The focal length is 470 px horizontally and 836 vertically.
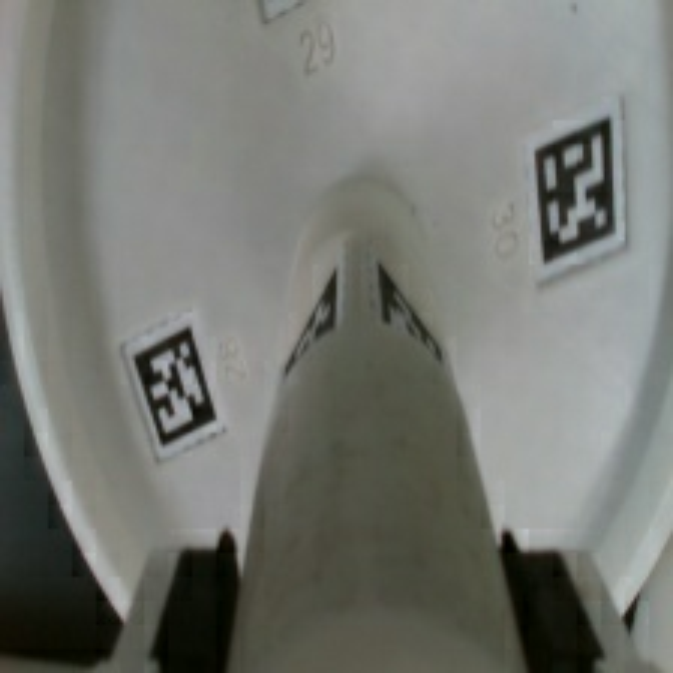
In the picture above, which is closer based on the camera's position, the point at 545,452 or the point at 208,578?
the point at 208,578

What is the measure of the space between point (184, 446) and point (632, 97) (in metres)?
0.147

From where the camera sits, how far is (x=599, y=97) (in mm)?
128

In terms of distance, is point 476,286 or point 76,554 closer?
point 476,286

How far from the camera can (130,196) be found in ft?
0.464

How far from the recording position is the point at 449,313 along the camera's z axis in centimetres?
14.5

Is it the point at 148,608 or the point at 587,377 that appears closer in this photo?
the point at 148,608

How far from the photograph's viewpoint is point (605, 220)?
0.135 meters

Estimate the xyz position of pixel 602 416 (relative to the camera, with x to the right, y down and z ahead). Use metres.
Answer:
(0.082, 0.015, 0.149)

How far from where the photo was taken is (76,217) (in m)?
0.142

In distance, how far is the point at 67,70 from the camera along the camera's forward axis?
0.132m

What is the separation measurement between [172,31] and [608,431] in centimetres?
14.6

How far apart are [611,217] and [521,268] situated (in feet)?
0.083

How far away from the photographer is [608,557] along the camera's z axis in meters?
0.153

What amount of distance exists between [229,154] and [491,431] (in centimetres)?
9.5

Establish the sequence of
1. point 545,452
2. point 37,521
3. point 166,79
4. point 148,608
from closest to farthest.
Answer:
point 148,608, point 166,79, point 545,452, point 37,521

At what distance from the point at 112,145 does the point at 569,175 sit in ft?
0.427

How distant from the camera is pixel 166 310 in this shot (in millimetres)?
150

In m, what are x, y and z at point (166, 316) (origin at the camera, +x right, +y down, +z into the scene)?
(-0.055, -0.002, 0.150)

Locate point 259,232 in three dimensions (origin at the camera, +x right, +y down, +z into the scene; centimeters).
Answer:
(-2.4, -1.7, 14.2)

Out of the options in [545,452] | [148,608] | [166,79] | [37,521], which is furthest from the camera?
[37,521]

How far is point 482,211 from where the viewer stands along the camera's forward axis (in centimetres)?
13.7

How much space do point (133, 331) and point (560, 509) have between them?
0.143 metres
